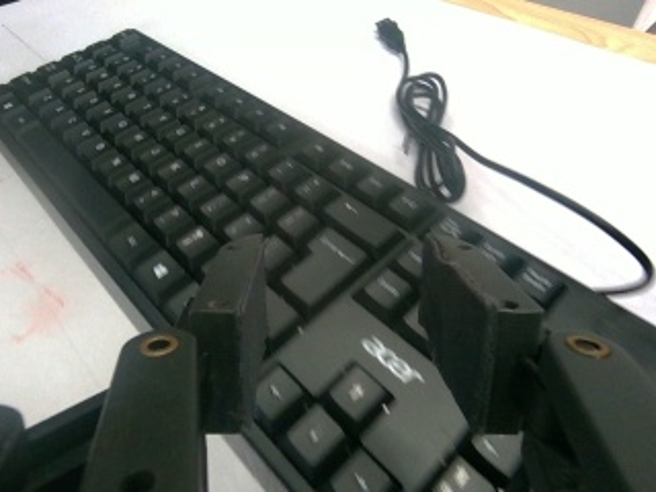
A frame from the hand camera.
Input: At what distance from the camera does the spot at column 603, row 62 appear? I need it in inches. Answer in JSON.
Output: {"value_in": 12.9}
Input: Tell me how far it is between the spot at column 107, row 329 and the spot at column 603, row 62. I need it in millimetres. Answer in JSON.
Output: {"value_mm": 364}
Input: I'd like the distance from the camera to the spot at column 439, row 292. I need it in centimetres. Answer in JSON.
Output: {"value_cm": 9.5}
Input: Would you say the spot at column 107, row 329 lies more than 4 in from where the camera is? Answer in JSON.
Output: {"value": true}
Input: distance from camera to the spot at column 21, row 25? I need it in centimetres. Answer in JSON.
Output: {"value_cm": 38.7}
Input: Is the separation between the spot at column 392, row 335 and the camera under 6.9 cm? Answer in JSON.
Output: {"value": false}
